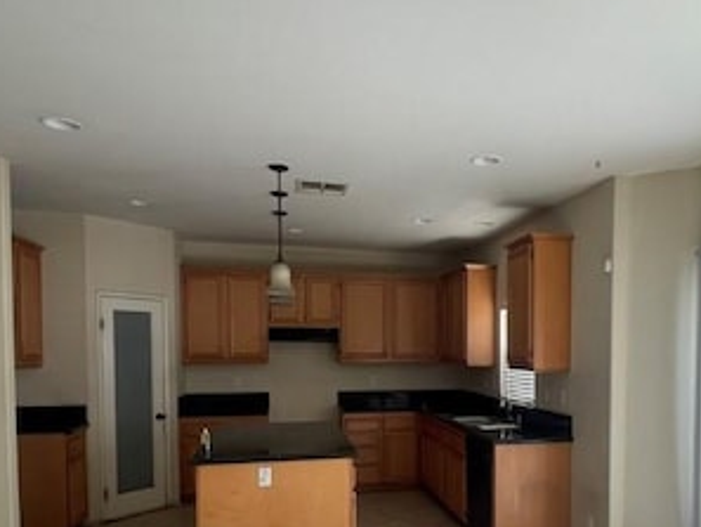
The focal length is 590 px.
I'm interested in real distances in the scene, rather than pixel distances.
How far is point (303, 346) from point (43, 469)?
2.94 meters

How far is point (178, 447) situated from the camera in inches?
246

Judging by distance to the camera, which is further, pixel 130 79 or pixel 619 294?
pixel 619 294

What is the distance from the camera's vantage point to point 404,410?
6.74 meters

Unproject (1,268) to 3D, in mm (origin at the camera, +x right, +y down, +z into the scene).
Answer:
(-2098, 102, 4189)

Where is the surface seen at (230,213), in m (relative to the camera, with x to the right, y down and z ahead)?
(-0.96, -0.36, 5.56)

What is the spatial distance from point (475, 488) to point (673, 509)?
1.67m

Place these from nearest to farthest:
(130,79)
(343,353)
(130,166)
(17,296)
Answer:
(130,79) → (130,166) → (17,296) → (343,353)

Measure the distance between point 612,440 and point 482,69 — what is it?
8.15ft

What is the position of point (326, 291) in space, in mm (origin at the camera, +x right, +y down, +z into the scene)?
(-195, 382, 6933)

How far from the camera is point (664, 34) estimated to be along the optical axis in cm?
212

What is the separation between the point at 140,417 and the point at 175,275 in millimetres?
1487

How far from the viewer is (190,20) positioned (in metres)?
2.35

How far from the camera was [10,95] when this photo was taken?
3.19 m

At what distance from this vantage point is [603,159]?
11.6ft

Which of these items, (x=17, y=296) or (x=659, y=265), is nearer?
(x=659, y=265)

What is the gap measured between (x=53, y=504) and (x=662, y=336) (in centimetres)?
490

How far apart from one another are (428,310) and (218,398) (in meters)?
2.59

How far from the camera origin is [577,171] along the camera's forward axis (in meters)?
3.81

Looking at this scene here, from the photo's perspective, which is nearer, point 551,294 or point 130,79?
point 130,79

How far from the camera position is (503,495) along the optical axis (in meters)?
4.05

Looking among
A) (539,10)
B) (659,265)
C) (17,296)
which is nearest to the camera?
(539,10)

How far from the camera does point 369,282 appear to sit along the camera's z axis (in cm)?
696
